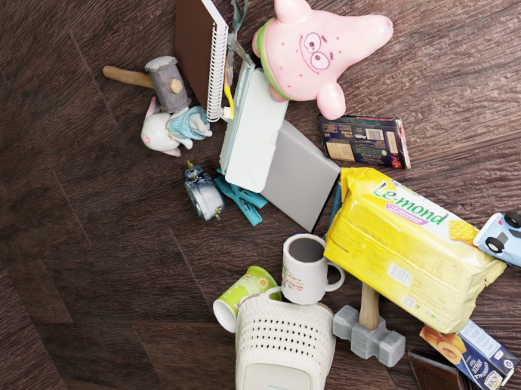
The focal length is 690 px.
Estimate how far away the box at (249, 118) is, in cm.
111.4
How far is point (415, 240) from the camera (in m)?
0.924
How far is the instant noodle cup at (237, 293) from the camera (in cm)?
134.1
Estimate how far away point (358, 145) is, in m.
0.990
